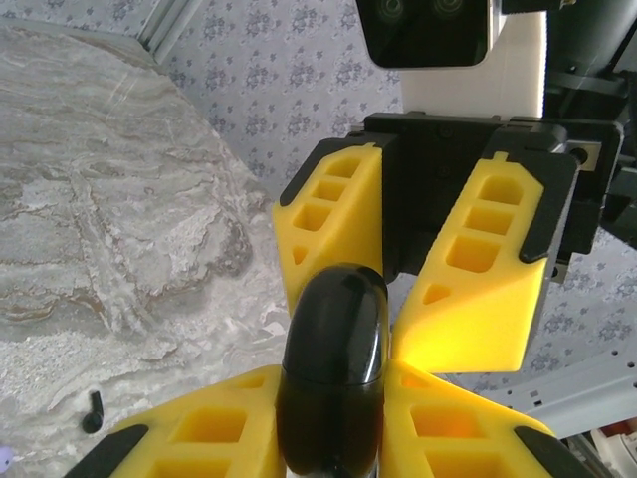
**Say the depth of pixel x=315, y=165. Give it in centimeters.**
It's about 13.4 centimeters away.

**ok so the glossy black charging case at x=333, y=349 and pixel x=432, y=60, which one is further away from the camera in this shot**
Looks like pixel x=432, y=60.

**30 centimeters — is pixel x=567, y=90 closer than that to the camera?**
Yes

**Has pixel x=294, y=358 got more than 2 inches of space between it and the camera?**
Yes

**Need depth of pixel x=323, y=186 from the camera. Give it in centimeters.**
That's 12.7 centimeters.

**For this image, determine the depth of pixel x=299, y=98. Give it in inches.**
Its depth is about 27.8 inches.

